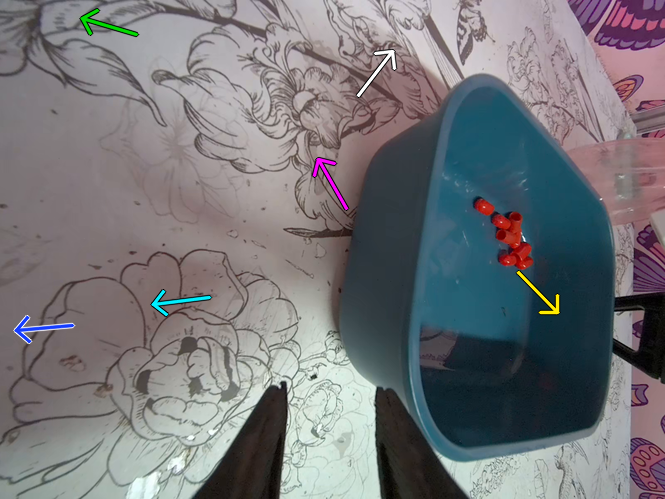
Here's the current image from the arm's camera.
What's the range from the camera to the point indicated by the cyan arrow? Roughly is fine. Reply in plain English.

The distance between the lens and the point indicated by the cyan arrow is 11 centimeters.

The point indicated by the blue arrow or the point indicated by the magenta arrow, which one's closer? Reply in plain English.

The nearer to the camera, of the point indicated by the magenta arrow and the point indicated by the blue arrow, is the point indicated by the blue arrow.

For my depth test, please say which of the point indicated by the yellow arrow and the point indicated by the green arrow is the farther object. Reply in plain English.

Of the point indicated by the yellow arrow and the point indicated by the green arrow, the one with the larger depth is the point indicated by the yellow arrow.

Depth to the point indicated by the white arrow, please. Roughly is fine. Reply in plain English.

In this image, the depth of the point indicated by the white arrow is roughly 19 centimeters.

